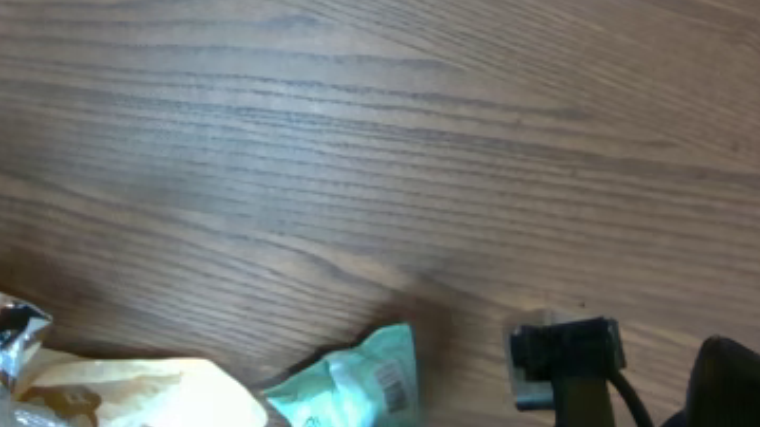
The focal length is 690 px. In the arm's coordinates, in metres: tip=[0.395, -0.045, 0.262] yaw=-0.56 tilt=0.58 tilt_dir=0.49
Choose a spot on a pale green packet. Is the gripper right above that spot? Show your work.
Pale green packet: at (345, 402)
Spot straight below the gripper: (153, 214)
Error right in the image ≈ 0.095 m
Error up in the image ≈ -0.095 m
Image right, in the arm's axes = (cos(yaw), sin(yaw)) = (cos(-0.56), sin(-0.56)) = (0.847, -0.531)
Image up, in the arm's axes = (-sin(yaw), cos(yaw)) = (0.531, 0.847)
Move = error right × image right + error up × image up = 0.095 × (0.847, -0.531) + (-0.095) × (0.531, 0.847) = (0.030, -0.131) m
Target = tip + move = (0.395, -0.045) + (0.030, -0.131) = (0.425, -0.176) m
Length of the move = √(0.030² + (-0.131)²) = 0.134 m
Lined up (within 0.02 m)? 0.134 ≥ 0.02, so no
